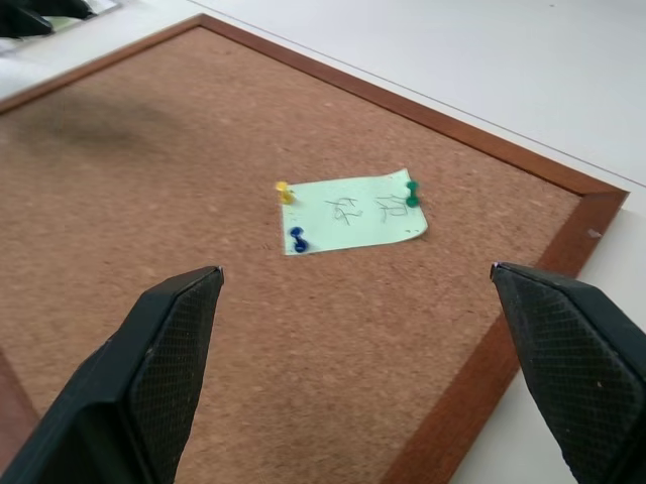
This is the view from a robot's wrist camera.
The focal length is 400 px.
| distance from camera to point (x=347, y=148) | 0.251 metres |
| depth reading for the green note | 0.216 metres |
